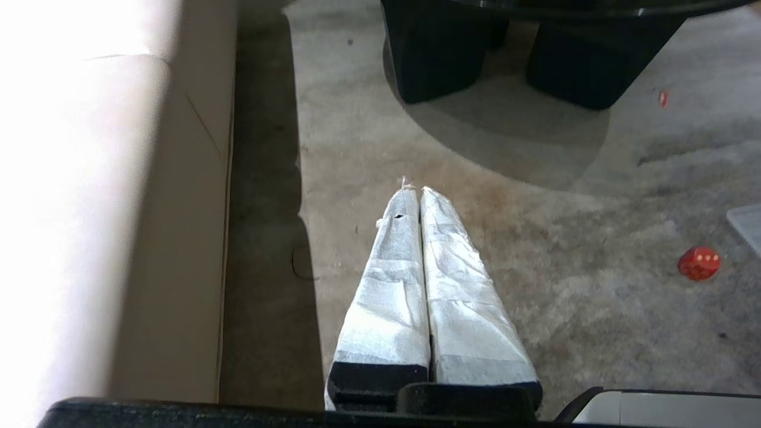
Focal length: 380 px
### Quick one: is the red die at (698, 265) under 80 millimetres wide? Write 1 for yes and 0 for no.
1

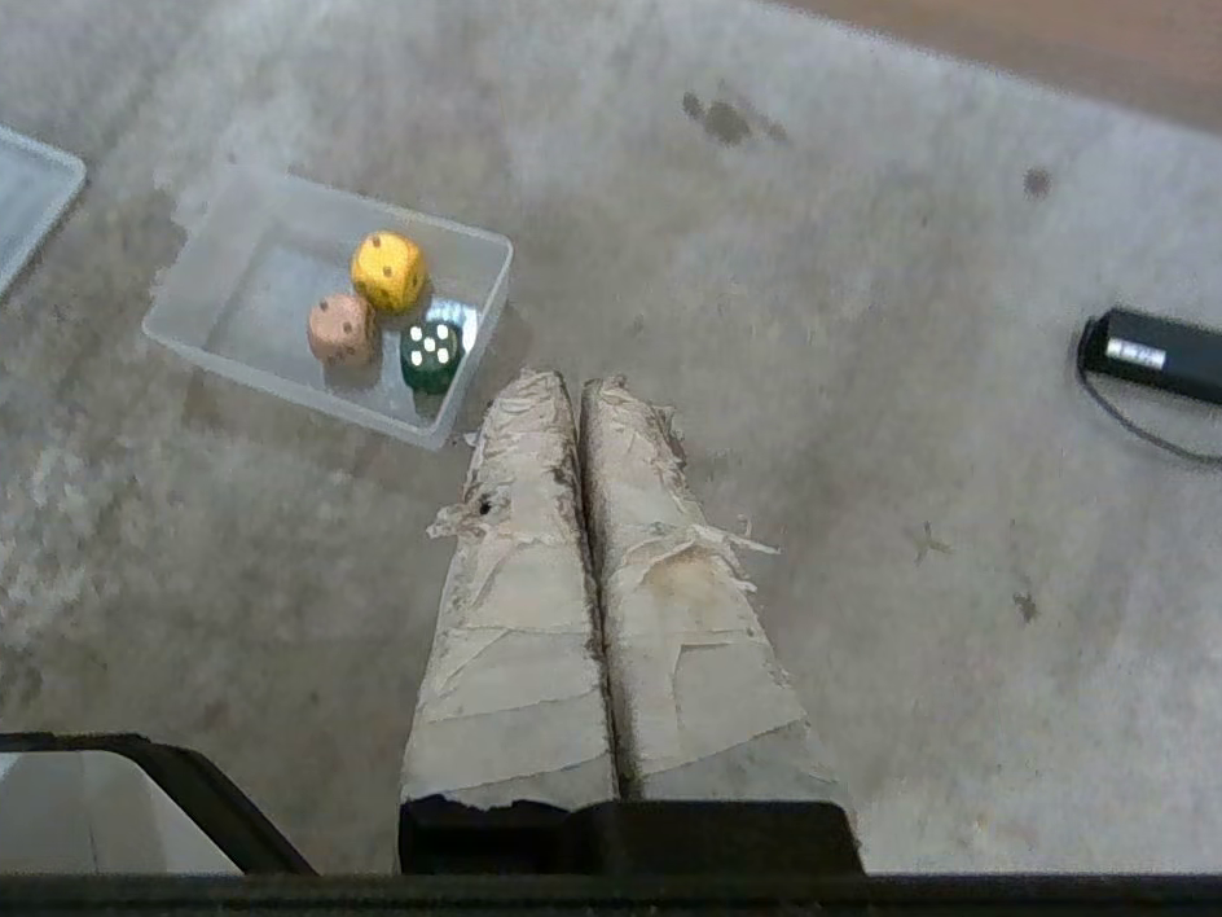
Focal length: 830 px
### Quick one: is the yellow die at (386, 267) under 41 millimetres wide? Write 1 for yes and 0 for no.
0

